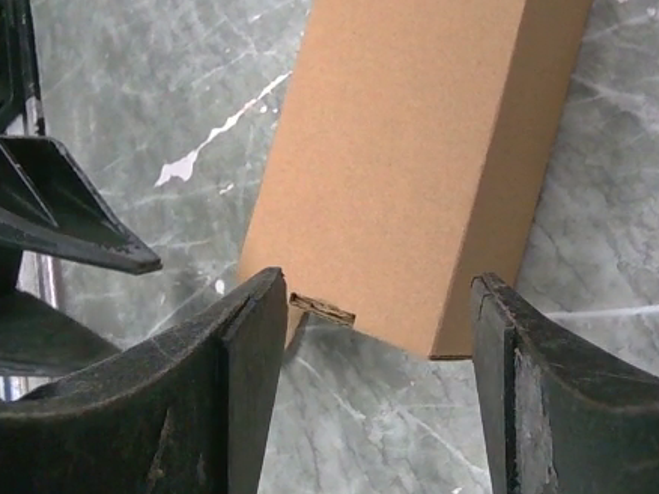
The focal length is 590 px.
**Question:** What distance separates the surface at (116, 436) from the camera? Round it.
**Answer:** 7 centimetres.

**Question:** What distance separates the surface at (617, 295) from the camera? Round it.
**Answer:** 20 centimetres.

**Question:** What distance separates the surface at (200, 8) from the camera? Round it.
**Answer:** 37 centimetres.

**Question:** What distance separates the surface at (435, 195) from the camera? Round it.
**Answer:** 19 centimetres.

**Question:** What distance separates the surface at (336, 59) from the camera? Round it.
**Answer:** 22 centimetres.

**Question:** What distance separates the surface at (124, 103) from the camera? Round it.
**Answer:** 40 centimetres.

